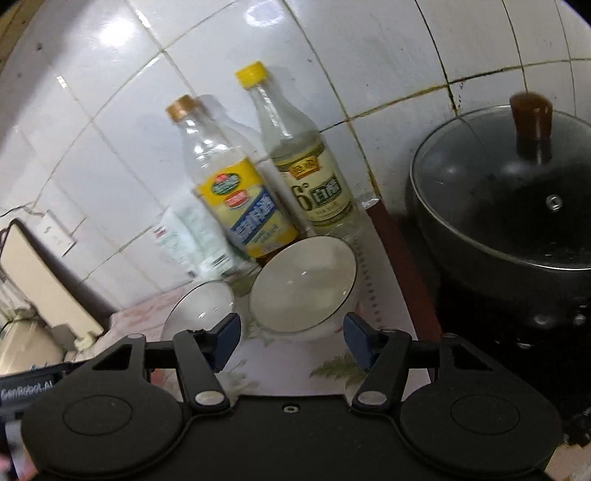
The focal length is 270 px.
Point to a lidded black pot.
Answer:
(510, 207)

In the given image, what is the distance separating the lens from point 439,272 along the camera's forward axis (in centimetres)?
23.9

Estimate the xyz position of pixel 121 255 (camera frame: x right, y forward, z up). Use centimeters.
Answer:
(-32.9, 45.8, 0.1)

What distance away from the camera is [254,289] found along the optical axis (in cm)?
29.1

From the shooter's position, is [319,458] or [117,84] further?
[117,84]

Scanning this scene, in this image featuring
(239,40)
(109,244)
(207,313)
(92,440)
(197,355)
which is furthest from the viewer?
(109,244)

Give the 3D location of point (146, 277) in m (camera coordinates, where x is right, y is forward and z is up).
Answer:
(-0.290, 0.494, -0.042)

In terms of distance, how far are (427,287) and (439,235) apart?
10.5cm

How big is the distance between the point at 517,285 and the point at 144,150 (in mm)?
440

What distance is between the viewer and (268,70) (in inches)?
10.69

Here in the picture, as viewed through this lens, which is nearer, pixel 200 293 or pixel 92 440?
pixel 92 440

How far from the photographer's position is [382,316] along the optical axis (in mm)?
258

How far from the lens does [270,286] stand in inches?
11.81

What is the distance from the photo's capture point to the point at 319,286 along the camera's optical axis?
11.56 inches

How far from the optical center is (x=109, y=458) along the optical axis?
1.24 inches

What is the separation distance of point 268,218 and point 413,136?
0.23 meters

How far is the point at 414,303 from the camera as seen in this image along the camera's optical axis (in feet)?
0.81

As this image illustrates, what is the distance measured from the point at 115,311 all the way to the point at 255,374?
1.625ft
